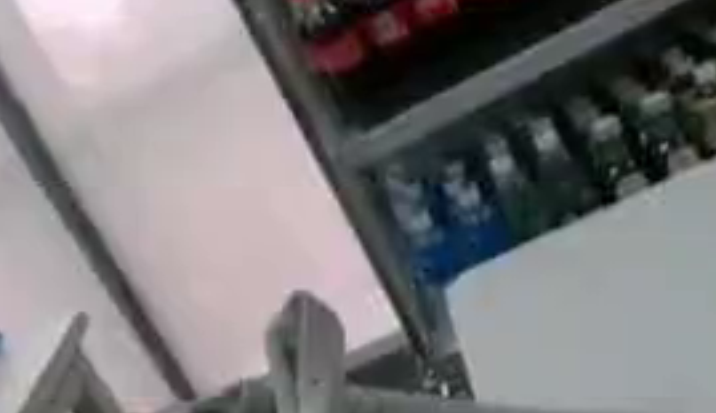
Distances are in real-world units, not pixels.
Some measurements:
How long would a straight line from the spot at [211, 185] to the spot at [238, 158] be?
0.09 m
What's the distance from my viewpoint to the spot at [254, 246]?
2.04 m
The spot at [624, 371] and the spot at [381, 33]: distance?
0.92 m
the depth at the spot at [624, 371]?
0.42 m
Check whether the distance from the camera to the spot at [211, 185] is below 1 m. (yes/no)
No
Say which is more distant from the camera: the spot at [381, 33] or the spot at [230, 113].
The spot at [230, 113]
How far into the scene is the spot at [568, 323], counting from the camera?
0.48 m
